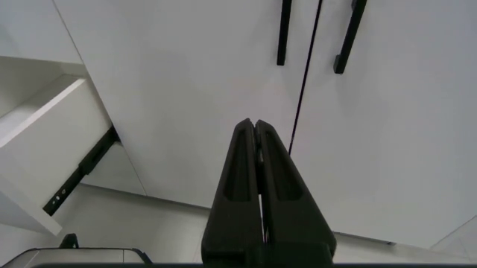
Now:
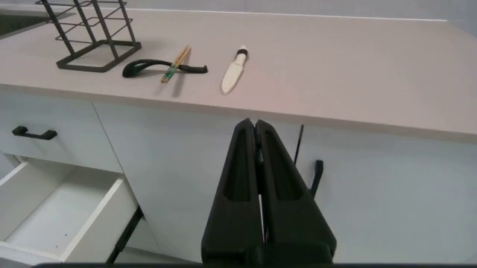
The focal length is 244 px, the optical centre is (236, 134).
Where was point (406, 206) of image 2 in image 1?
[463, 80]
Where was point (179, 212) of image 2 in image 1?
[160, 127]
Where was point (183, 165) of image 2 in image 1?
[159, 35]
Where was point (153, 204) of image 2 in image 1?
[127, 117]
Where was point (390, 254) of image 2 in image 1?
[426, 173]
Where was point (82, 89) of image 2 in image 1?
out of view
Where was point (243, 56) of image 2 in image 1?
out of view
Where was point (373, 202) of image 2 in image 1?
[417, 77]
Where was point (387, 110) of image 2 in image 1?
out of view
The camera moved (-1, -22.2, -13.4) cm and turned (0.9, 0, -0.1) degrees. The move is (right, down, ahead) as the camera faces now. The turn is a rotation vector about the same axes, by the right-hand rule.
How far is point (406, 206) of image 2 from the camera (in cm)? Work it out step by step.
Same point in image 1: (463, 80)
Lens distortion: small
Without the rotation = (463, 80) rotated by (-0.9, 0, 0.1) degrees = (462, 84)
Disparity in y = 84 − 206 = -122 px
Pixels from centre = 84 − 134 = -50 px
Depth = (focal length × move down − pixels from centre × move ahead) / disparity = (244 × (-22.2) − (-50) × (-13.4)) / (-122) = (-5416.8 − 670) / (-122) = -6086.8 / (-122) = 49.9 cm
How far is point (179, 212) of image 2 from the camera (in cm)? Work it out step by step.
Same point in image 1: (160, 127)
Lens distortion: small
Without the rotation = (160, 127) rotated by (-0.9, 0, 0.1) degrees = (160, 131)
Disparity in y = 131 − 212 = -81 px
Pixels from centre = 131 − 134 = -3 px
Depth = (focal length × move down − pixels from centre × move ahead) / disparity = (244 × (-22.2) − (-3) × (-13.4)) / (-81) = (-5416.8 − 40.2) / (-81) = -5457 / (-81) = 67.4 cm
